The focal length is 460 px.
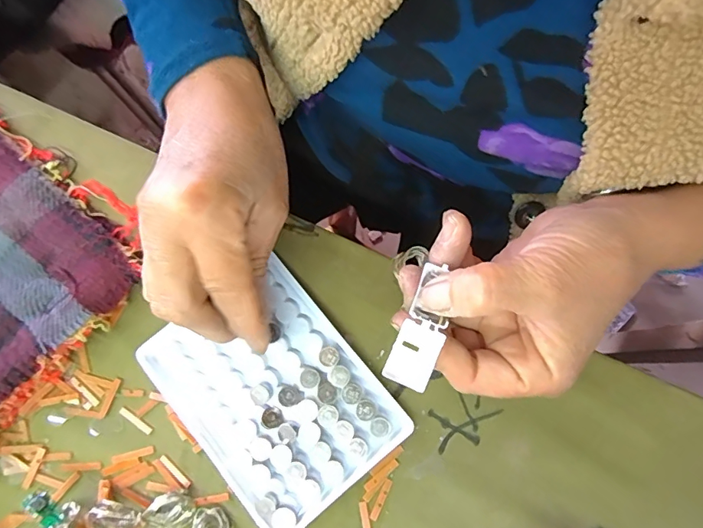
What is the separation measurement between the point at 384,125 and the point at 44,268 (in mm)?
215

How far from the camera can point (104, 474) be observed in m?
0.25

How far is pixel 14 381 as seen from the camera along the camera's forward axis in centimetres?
25.3

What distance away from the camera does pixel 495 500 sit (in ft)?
0.76

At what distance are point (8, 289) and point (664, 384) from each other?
1.193ft

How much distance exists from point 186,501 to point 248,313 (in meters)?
0.11

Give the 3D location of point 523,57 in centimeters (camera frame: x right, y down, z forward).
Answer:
(8.4, -10.0, 22.6)

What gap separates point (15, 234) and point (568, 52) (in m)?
0.31

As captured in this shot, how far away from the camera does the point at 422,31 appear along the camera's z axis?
230mm

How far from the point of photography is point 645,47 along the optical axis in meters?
0.20

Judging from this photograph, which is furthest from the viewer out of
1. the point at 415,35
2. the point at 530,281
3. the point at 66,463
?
the point at 66,463

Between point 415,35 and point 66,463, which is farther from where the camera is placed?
point 66,463

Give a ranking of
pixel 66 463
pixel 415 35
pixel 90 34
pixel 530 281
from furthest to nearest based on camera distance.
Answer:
pixel 90 34 > pixel 66 463 > pixel 415 35 > pixel 530 281

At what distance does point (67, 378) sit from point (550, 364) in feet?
0.84

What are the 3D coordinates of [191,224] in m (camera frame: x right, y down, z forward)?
(-0.064, -0.015, 0.193)

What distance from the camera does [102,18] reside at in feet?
2.45

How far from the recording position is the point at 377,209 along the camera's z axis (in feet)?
1.37

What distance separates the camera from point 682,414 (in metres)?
0.24

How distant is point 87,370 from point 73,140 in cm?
14.2

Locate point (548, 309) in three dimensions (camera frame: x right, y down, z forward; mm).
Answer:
(81, 19, 184)

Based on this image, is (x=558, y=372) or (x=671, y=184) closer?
(x=558, y=372)

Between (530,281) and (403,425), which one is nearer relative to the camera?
(530,281)

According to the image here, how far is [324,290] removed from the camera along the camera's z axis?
268mm
